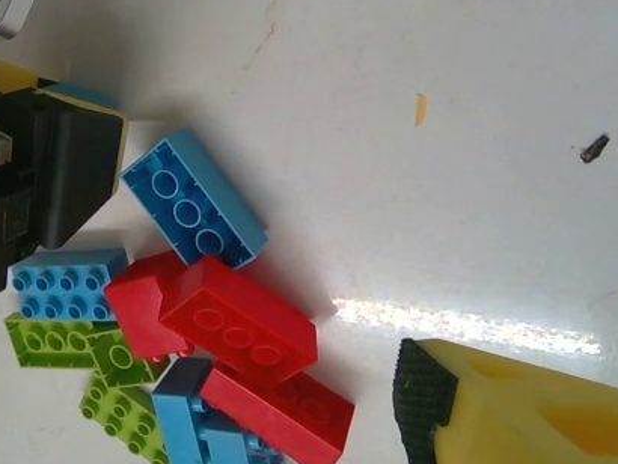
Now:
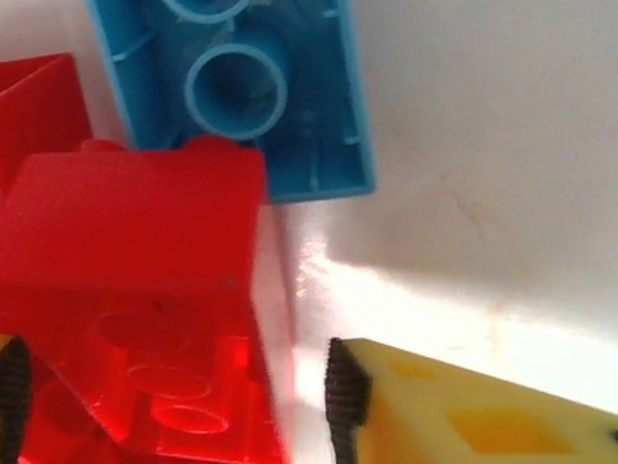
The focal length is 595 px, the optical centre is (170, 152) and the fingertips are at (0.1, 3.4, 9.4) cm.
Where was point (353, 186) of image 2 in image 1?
[248, 258]
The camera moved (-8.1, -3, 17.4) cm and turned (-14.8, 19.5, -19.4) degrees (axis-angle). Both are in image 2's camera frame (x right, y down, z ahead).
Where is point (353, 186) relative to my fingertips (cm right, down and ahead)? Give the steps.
Same point in image 1: (248, 258)
Lens distortion: small
With the camera's turn undone = (248, 258) rotated by (14.8, -19.5, 19.4) degrees = (32, 90)
Shift in x = 32 - 353 = -321 px
Pixels from centre = 32 - 170 = -138 px
Depth = (focal length × move right - pixels from centre × move ahead) / shift = (595 × (-8.1) - (-138) × 17.4) / (-321) = (-4819.5 - (-2401.2)) / (-321) = -2418.3 / (-321) = 7.5 cm
Right of the camera = (x - centre x) × depth / focal length = (353 - 170) × 7.5 / 595 = 2.3 cm
Down from the camera = (y - centre y) × depth / focal length = (186 - 152) × 7.5 / 595 = 0.4 cm
Offset = (right, down, depth) - fingertips = (2.3, 0.4, 7.5) - (0.1, 3.4, 9.4) = (2.2, -3.0, -1.9) cm
Between the fingers? no
